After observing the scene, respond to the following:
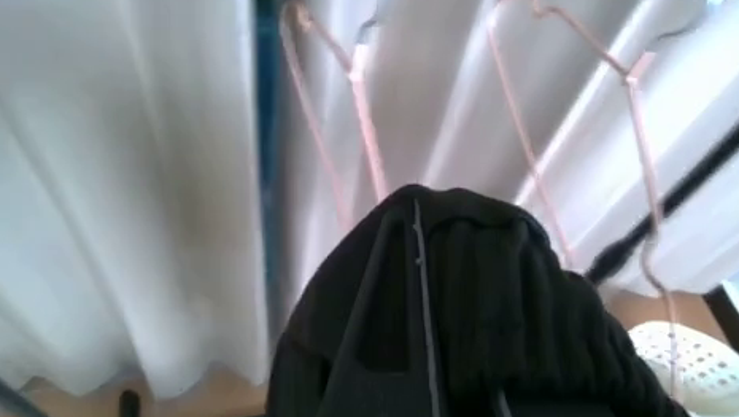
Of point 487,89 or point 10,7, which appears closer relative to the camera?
point 10,7

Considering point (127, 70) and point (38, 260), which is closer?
point (127, 70)

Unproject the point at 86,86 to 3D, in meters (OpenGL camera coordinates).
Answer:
(-0.278, 0.119, -0.534)

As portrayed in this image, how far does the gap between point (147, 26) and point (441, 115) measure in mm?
326

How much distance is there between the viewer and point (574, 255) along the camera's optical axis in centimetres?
115.8

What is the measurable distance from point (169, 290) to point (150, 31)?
49.5 centimetres

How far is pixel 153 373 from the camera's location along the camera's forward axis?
1053mm

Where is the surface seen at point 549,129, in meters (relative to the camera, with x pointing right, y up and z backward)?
(0.251, 0.110, -0.723)

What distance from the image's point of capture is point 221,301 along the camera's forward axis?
37.64 inches

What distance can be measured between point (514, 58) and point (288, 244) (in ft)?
1.368

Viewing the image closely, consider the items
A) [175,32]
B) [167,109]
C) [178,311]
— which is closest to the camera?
[175,32]

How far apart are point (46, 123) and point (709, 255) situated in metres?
1.475

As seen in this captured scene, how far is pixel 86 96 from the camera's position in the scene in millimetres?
541

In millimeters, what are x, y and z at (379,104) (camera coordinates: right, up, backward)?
(13, 133, -677)

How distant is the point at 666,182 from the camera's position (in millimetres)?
950

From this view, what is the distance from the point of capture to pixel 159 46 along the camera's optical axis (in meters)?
0.549

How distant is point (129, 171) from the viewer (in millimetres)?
653

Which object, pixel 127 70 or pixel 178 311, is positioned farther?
pixel 178 311

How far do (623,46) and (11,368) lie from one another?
1.221 m

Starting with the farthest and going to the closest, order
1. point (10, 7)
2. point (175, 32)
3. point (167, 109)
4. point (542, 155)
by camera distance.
point (542, 155), point (167, 109), point (175, 32), point (10, 7)

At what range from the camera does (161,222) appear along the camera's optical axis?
0.765m

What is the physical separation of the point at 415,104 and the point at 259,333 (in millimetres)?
583

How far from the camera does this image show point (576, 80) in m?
0.652
